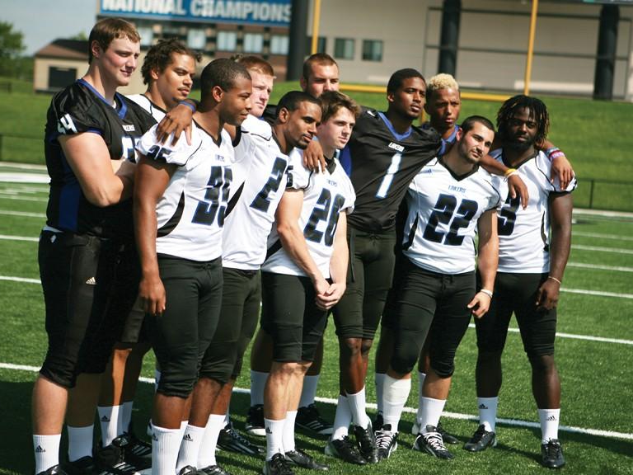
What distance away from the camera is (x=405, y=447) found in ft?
15.9

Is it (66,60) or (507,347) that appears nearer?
(507,347)

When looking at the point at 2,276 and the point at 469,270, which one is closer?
the point at 469,270

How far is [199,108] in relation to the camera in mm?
3631

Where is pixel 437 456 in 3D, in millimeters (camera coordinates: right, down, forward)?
(666, 1208, 4672)

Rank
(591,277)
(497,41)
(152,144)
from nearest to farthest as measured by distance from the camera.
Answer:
(152,144) → (591,277) → (497,41)

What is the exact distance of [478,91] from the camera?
109ft

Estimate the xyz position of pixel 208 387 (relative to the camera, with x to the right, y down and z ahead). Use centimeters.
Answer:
(-51, 70, 398)

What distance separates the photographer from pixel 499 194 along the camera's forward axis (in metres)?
4.75

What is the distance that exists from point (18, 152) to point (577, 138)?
18.9m

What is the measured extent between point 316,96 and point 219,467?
7.38 ft

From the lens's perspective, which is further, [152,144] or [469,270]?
[469,270]

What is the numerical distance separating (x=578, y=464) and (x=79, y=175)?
309 cm

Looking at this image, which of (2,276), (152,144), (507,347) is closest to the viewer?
(152,144)

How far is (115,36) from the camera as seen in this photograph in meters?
3.68

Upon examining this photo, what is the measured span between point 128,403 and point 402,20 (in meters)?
32.4

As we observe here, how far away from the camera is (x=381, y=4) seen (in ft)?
115

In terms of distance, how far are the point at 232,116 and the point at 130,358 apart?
148cm

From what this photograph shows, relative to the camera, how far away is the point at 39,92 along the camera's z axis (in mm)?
47500

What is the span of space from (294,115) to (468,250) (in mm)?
1336

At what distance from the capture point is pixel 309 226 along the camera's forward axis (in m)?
4.34

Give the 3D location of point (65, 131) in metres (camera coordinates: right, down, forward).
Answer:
(-1.04, -0.44, 3.51)

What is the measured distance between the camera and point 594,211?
23.1 m
